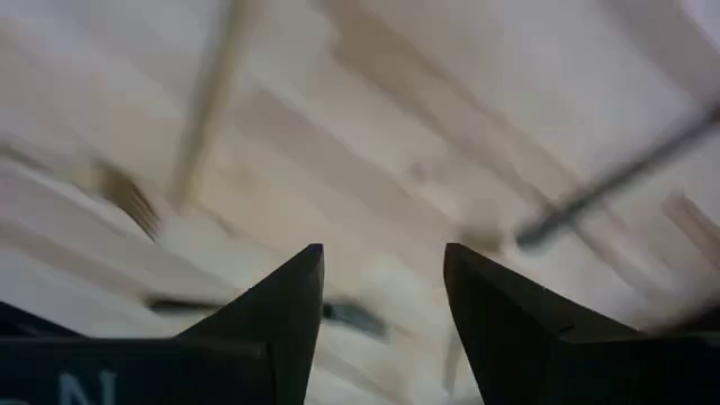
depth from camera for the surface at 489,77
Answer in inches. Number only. 7
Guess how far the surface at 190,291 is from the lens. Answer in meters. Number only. 0.27
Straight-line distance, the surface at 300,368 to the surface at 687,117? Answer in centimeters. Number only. 20
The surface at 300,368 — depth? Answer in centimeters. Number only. 8
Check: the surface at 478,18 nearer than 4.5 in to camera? no
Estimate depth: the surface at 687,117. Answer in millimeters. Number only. 167
